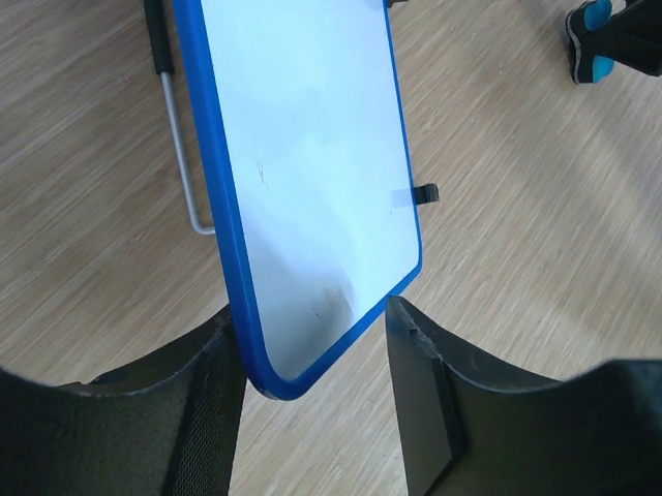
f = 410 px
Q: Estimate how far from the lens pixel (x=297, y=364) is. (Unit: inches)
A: 4.9 inches
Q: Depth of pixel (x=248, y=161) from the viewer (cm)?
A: 11.2 centimeters
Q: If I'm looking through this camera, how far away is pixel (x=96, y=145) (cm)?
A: 21.7 centimeters
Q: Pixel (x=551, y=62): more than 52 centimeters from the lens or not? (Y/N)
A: N
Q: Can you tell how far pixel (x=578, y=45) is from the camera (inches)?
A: 15.1 inches
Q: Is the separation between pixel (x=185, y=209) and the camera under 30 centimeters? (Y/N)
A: Y
